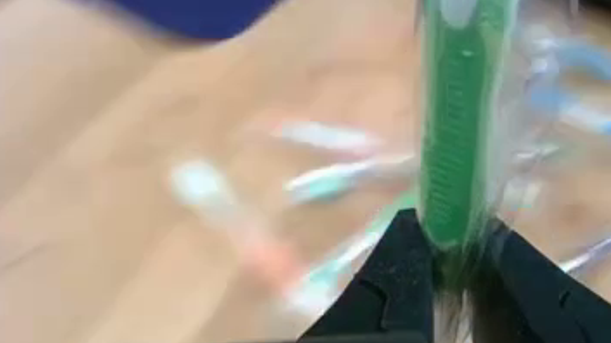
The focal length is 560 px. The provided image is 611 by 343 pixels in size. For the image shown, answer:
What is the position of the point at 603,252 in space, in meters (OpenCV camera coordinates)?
(0.183, 0.050, 0.324)

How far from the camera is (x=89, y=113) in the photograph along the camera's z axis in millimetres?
390

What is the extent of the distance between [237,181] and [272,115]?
0.06m

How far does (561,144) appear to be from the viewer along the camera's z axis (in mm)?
371

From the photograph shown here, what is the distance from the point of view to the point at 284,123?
0.38 metres

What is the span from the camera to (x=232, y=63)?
1.368 ft

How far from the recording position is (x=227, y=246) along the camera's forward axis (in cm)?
33.2

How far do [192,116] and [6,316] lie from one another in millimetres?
152

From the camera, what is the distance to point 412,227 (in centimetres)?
9.5

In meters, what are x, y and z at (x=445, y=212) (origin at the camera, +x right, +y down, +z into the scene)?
(0.024, 0.007, 0.092)

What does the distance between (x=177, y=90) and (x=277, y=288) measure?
16.3 centimetres

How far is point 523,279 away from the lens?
7.3 cm

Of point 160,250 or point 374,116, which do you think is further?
point 374,116

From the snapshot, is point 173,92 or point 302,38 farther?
point 302,38

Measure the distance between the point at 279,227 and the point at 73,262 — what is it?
0.11 metres

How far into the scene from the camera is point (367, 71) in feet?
1.35

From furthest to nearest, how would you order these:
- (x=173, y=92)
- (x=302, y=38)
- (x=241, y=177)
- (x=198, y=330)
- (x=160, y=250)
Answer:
(x=302, y=38) → (x=173, y=92) → (x=241, y=177) → (x=160, y=250) → (x=198, y=330)

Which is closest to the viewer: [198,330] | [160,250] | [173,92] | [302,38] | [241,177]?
[198,330]

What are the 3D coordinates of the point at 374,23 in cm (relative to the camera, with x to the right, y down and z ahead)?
(5.6, -11.9, 44.2)

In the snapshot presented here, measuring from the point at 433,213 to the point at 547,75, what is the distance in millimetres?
368

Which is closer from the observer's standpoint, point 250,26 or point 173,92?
point 173,92

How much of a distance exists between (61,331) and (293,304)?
115 mm

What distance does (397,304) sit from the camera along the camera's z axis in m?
0.07
